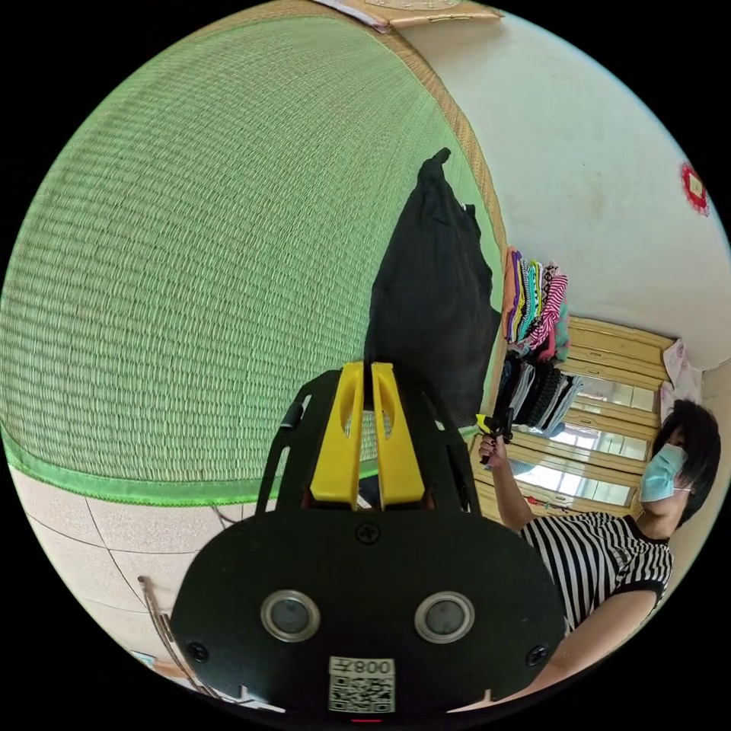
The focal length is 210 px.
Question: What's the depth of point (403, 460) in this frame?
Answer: 7.1cm

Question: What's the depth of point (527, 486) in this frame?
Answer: 109.4cm

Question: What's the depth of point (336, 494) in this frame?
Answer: 6.1cm

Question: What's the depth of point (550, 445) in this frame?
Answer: 106.3cm

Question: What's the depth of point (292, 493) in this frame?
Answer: 6.1cm

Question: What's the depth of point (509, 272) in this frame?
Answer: 72.7cm

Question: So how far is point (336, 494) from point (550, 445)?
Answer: 162.2cm

